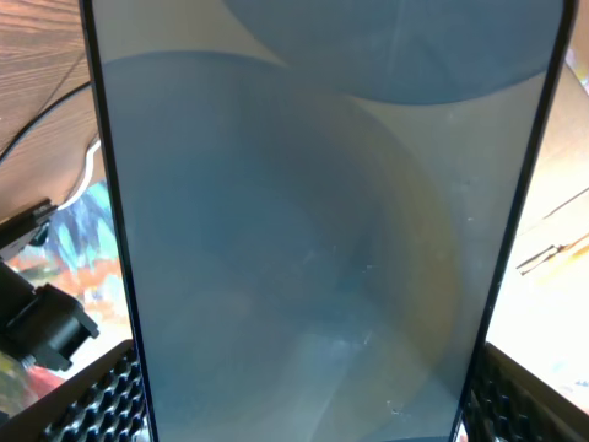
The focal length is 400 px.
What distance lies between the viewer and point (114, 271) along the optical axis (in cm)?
115.0

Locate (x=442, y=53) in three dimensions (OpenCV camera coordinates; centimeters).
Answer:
(2.3, -2.6, 6.2)

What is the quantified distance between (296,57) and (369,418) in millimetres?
76

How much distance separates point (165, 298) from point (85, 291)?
1282 mm

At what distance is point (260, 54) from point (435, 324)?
0.059 meters

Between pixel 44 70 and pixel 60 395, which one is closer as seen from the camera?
pixel 60 395

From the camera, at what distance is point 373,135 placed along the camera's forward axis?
66 millimetres

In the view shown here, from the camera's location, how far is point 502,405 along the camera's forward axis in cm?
6.6

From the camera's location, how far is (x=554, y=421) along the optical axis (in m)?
0.058

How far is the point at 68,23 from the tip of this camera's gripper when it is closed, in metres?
0.305

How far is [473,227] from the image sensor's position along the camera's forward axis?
7.1 centimetres

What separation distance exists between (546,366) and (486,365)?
128.1 cm

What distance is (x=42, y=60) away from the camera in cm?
29.5

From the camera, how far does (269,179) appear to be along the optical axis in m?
0.069

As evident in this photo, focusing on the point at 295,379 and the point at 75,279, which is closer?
the point at 295,379

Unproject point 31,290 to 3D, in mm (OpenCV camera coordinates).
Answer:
(-310, 82, 466)

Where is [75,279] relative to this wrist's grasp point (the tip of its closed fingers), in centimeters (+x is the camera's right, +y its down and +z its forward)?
(-65.0, 13.9, 108.3)

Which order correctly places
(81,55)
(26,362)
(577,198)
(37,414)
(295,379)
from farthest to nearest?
(577,198), (26,362), (81,55), (295,379), (37,414)

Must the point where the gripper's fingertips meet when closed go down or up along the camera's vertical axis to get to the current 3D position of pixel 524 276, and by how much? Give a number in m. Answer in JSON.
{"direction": "down", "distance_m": 0.108}

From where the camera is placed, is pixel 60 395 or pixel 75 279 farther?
pixel 75 279

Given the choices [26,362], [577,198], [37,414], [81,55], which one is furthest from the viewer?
[577,198]

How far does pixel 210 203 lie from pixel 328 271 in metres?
0.025

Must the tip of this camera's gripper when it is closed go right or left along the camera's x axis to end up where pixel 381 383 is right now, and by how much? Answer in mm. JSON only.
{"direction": "right", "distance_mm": 19}

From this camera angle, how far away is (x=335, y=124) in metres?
0.066

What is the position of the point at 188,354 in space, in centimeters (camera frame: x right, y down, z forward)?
(-2.2, 2.7, 8.2)

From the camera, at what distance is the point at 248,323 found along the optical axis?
8.0cm
